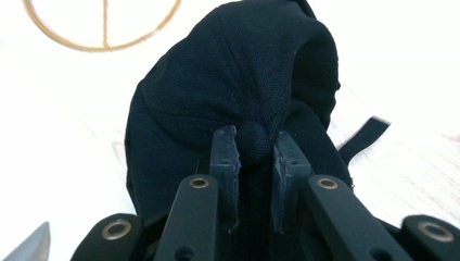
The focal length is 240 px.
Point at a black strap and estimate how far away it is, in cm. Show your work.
Location: (365, 135)
Endpoints: (357, 132), (369, 145)
Span in the image = √((369 - 357)² + (145 - 132)²) = 18 px
True span ≈ 1.5 cm
Distance from the camera = focal length · true span / span in the image = 240 · 1.5 / 18 = 20.0 cm
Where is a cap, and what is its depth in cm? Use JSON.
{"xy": [233, 82], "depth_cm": 10.3}
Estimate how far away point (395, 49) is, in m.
0.236
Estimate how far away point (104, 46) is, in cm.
22.3
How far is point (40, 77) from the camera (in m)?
0.214
